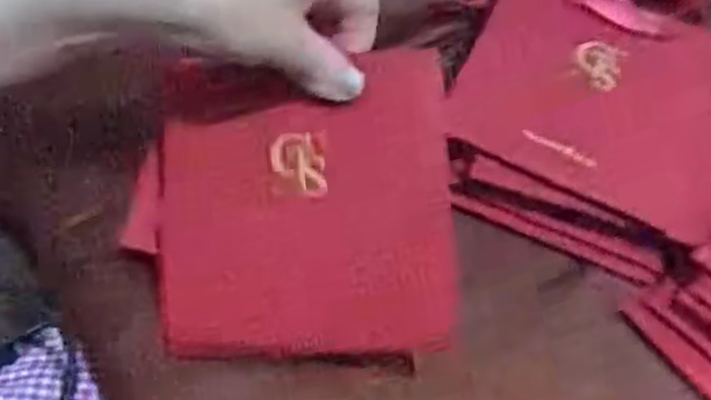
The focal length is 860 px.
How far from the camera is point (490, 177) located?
499 millimetres

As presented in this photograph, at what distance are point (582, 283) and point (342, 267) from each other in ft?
0.430

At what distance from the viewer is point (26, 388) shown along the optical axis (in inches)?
17.36

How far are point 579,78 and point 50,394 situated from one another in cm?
34.8

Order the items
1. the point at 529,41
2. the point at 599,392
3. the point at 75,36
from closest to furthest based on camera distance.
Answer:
the point at 75,36 < the point at 599,392 < the point at 529,41

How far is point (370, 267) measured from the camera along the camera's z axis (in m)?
0.498

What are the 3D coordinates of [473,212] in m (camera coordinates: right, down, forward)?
(0.066, 0.007, 0.502)

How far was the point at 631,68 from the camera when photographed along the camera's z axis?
0.529 m

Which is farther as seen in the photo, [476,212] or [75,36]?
[476,212]

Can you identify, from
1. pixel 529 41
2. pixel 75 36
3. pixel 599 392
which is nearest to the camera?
pixel 75 36

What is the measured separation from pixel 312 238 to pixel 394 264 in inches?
1.96

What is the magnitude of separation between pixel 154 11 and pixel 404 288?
0.229m

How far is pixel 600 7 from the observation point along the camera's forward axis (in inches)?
21.47

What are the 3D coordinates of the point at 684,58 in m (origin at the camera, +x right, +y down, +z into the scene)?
(0.197, -0.086, 0.538)

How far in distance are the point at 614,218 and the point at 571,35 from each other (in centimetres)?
11.6

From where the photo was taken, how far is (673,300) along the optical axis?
0.476m

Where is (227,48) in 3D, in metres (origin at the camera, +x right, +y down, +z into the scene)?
(-0.056, -0.066, 0.371)

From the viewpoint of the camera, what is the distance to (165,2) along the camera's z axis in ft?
1.127

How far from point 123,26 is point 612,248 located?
0.967 feet

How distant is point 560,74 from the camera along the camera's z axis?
520 millimetres

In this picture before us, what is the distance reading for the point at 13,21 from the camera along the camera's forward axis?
338 millimetres

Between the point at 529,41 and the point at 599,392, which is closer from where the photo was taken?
the point at 599,392

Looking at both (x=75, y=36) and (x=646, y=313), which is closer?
(x=75, y=36)
